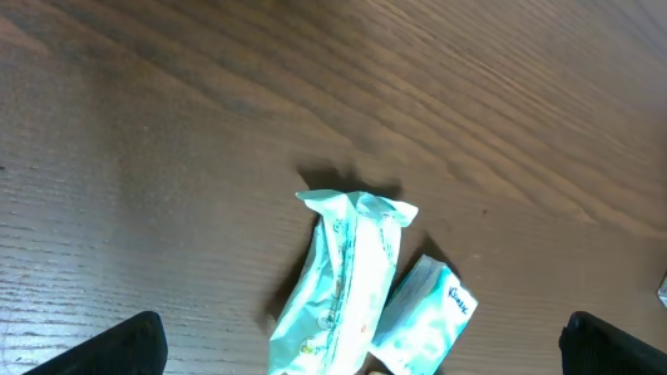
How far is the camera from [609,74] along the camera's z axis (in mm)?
390

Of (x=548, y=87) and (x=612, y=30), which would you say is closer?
(x=548, y=87)

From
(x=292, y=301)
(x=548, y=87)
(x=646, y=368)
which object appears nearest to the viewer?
(x=646, y=368)

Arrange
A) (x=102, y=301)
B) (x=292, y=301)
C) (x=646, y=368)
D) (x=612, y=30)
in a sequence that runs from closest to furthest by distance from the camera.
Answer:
1. (x=646, y=368)
2. (x=102, y=301)
3. (x=292, y=301)
4. (x=612, y=30)

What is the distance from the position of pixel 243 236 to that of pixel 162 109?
0.080 metres

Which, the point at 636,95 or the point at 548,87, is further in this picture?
the point at 636,95

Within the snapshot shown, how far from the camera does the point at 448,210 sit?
0.302 meters

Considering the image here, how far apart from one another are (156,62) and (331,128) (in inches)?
4.04

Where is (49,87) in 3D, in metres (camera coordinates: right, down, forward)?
(-0.129, -0.046, 0.194)

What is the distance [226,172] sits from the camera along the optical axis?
0.230 metres

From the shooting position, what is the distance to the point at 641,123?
422mm

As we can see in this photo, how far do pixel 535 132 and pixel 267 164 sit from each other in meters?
0.241

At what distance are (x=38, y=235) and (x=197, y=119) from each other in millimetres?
90

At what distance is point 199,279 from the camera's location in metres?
0.226

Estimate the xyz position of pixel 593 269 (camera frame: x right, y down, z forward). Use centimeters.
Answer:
(26.5, 8.3, 39.4)

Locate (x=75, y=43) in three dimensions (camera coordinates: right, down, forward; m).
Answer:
(-0.119, -0.067, 0.197)

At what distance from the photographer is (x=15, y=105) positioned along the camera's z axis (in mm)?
188

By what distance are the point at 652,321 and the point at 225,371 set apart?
499 millimetres

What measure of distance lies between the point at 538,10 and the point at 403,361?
305 millimetres

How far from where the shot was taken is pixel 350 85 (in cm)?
26.1

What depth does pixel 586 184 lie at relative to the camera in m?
0.380

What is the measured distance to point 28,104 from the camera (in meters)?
0.190

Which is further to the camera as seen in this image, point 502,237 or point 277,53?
point 502,237
